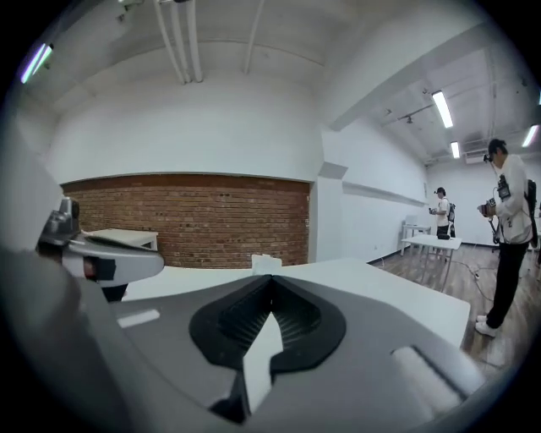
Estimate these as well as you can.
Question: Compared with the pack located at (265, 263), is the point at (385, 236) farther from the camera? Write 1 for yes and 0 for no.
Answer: 1

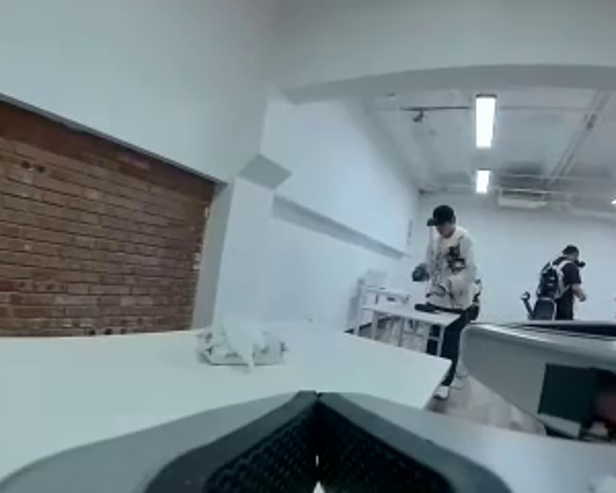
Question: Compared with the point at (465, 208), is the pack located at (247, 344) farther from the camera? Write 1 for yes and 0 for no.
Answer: 0

